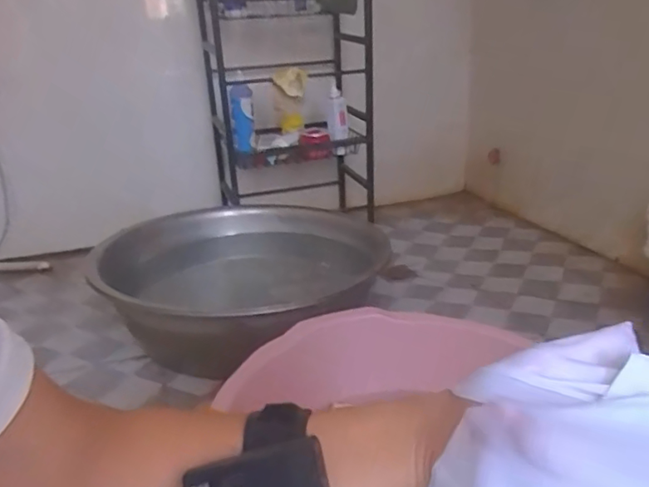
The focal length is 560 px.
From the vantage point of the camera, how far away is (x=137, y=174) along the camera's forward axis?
1910 mm

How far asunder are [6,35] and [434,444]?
6.381ft

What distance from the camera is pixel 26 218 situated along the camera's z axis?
1955mm

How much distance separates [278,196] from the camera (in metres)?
2.085

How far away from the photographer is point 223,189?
193.6 cm

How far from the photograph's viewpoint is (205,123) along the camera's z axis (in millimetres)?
1891

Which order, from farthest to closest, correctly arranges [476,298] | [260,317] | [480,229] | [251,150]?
1. [480,229]
2. [251,150]
3. [476,298]
4. [260,317]

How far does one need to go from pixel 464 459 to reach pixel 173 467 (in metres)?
0.155

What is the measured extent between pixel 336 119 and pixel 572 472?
168.6 centimetres

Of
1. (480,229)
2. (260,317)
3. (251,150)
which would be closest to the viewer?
(260,317)

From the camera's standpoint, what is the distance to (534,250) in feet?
6.004

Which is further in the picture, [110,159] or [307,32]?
[110,159]

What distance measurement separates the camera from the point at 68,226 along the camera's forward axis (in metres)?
1.996

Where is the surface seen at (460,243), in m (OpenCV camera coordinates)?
(0.492, 0.001, 2.006)

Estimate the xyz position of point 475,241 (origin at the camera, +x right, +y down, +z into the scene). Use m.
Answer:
(0.541, -0.008, 1.984)

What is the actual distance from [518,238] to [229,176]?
1.033m

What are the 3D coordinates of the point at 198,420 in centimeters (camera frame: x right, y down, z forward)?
(-7.3, 10.3, 32.7)

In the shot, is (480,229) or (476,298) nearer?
(476,298)

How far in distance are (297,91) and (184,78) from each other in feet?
1.539

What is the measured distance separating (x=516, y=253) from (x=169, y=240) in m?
1.101

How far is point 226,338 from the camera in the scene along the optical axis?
115.7 cm

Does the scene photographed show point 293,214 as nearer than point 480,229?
Yes

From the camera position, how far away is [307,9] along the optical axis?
1611 mm
